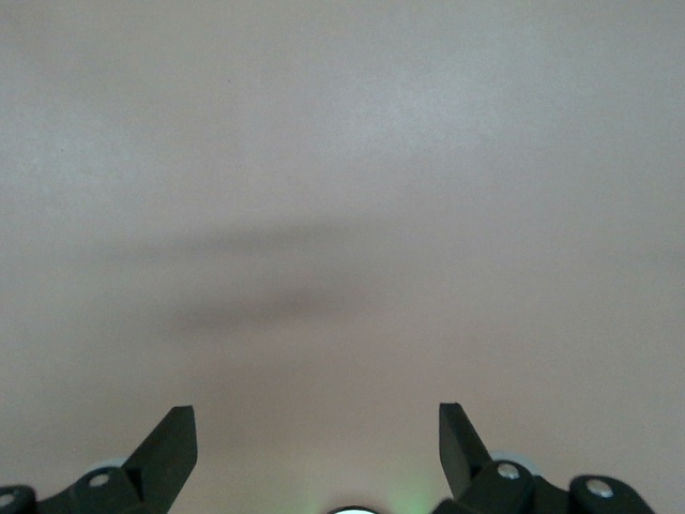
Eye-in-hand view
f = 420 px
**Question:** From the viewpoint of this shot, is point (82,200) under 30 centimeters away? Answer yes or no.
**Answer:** No.

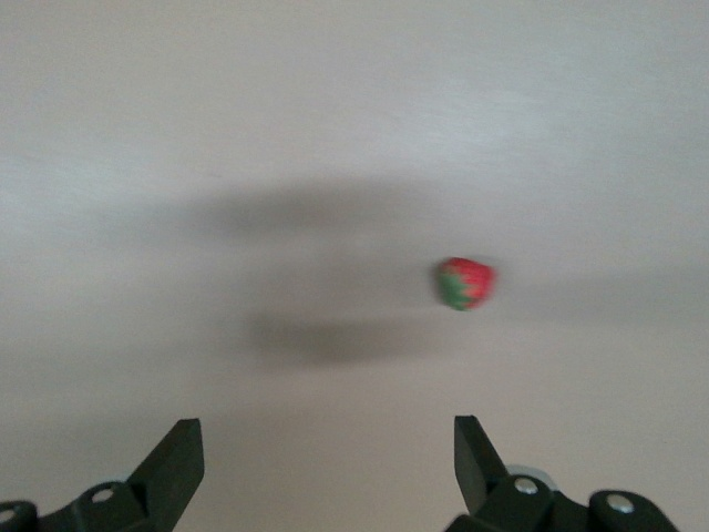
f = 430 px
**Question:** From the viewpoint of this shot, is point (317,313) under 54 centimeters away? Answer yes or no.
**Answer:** Yes.

